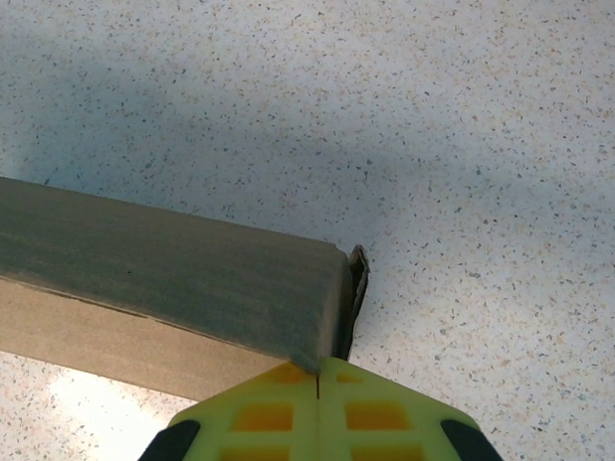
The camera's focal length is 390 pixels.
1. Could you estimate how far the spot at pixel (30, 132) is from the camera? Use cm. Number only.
32
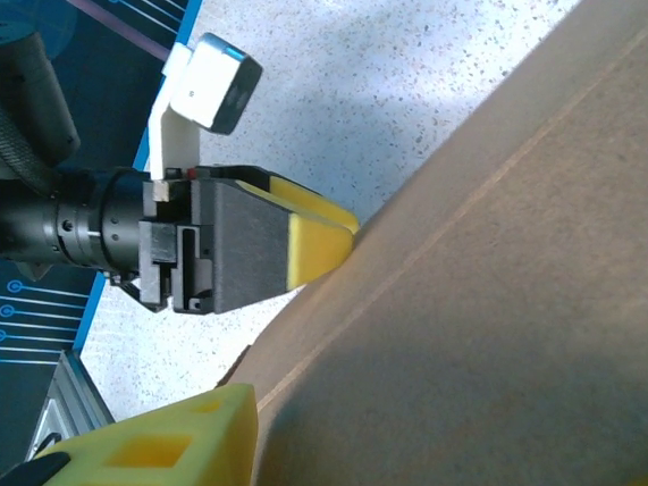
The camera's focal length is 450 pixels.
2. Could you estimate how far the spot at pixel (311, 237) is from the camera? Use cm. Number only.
20
